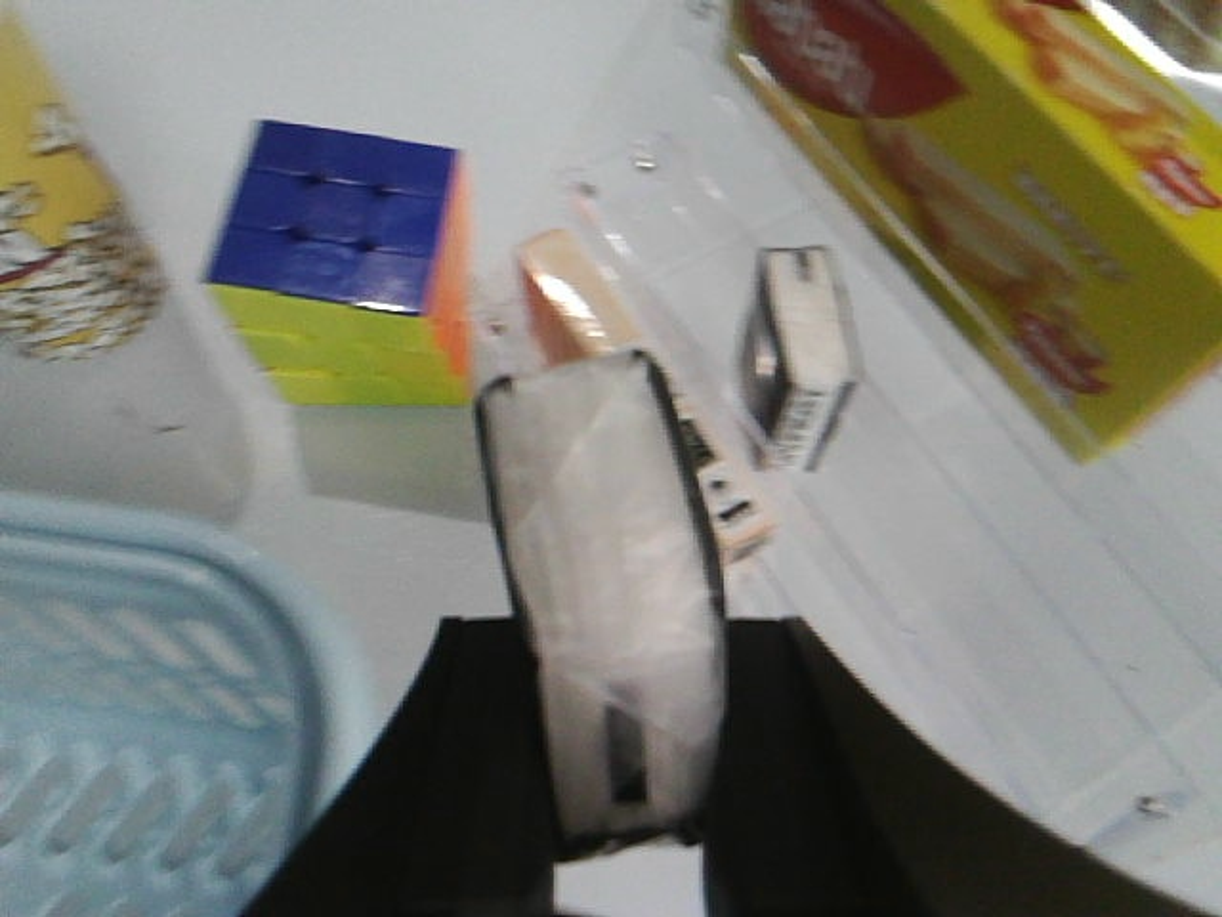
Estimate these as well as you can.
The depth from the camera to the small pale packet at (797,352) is 30.8 centimetres.
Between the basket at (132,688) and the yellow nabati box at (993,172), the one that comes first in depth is the yellow nabati box.
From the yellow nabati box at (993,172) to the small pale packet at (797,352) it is 7.8 centimetres.
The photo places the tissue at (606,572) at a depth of 9.3 centimetres.
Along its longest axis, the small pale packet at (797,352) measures 8.0 centimetres.
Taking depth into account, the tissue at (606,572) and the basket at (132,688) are 29.7 centimetres apart.
